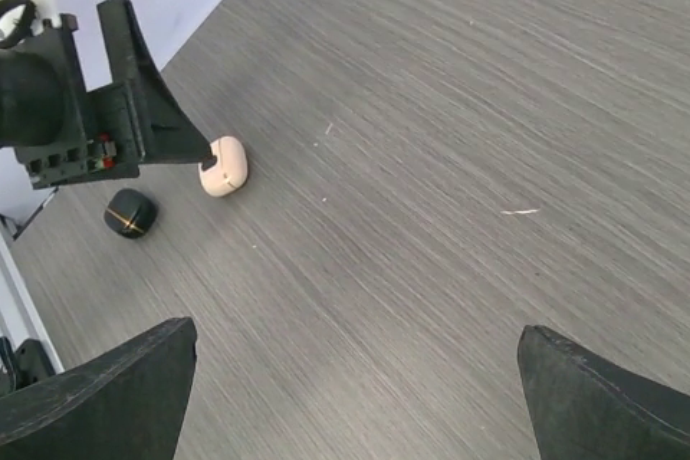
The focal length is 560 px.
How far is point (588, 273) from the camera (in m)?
0.354
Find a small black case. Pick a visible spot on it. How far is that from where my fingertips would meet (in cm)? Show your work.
Where the fingertips would meet: at (353, 337), depth ~ 14.9 cm
Small black case: at (130, 213), depth ~ 52.3 cm
Forward = object depth - fingertip depth = 52.3 - 14.9 = 37.4 cm
Right of the fingertips ~ -21.6 cm
Down from the fingertips ~ -7.0 cm
Distance = sqrt(forward**2 + right**2 + down**2) = sqrt(37.4**2 + (-21.6)**2 + (-7.0)**2) = 43.8 cm
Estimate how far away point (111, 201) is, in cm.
53.9
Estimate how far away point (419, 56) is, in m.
0.465
